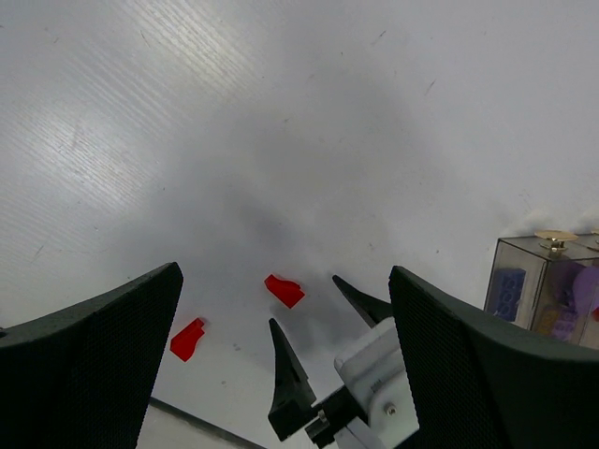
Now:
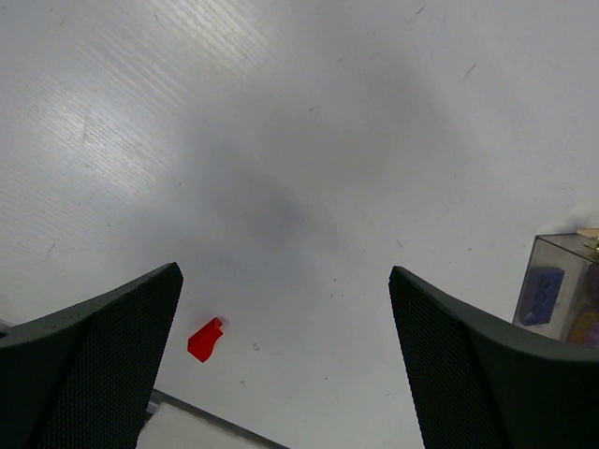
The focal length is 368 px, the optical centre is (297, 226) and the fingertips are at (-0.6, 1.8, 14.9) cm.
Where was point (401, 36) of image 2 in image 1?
[366, 56]
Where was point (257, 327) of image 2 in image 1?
[237, 327]
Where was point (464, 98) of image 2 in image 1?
[427, 112]
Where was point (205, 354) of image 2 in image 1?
[187, 354]
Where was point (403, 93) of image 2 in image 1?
[371, 107]
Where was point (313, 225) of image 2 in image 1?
[289, 229]
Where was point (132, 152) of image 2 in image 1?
[119, 158]
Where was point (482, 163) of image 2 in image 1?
[445, 171]
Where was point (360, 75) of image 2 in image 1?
[331, 90]
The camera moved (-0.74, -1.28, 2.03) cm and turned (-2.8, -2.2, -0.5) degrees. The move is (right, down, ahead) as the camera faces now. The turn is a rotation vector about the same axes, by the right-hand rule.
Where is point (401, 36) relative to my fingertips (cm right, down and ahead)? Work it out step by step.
Match in image 1: (366, 56)
Lens distortion: small
Without the rotation = (366, 56) rotated by (2.8, 2.2, 0.5) degrees = (384, 33)
Shift in x = 384 - 401 = -17 px
Pixels from centre = 384 - 297 = 87 px
Depth = (focal length * move right - pixels from centre * move ahead) / shift = (368 * (-0.74) - 87 * 2.03) / (-17) = (-272.32 - 176.61) / (-17) = -448.93 / (-17) = 26.4 cm
Right of the camera ~ 7.5 cm
Down from the camera ~ -13.8 cm
From the fingertips = (right, down, depth) - fingertips = (7.5, -13.8, 26.4) - (-0.6, 1.8, 14.9) = (8.1, -15.6, 11.5) cm
Is that point where the fingertips would close? no
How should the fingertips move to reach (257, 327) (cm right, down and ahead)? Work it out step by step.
Match in image 1: (237, 327)
Lens distortion: small
Without the rotation = (237, 327) rotated by (2.8, 2.2, 0.5) degrees = (251, 307)
Shift in y = 307 - 327 = -20 px
Pixels from centre = 307 - 226 = 81 px
Depth = (focal length * move down - pixels from centre * move ahead) / shift = (368 * (-1.28) - 81 * 2.03) / (-20) = (-471.04 - 164.43) / (-20) = -635.47 / (-20) = 31.8 cm
Right of the camera = (x - centre x) * depth / focal length = (257 - 297) * 31.8 / 368 = -3.5 cm
Down from the camera = (y - centre y) * depth / focal length = (327 - 226) * 31.8 / 368 = 8.7 cm
From the fingertips = (right, down, depth) - fingertips = (-3.5, 8.7, 31.8) - (-0.6, 1.8, 14.9) = (-2.9, 6.9, 16.9) cm
Is that point where the fingertips would close? no
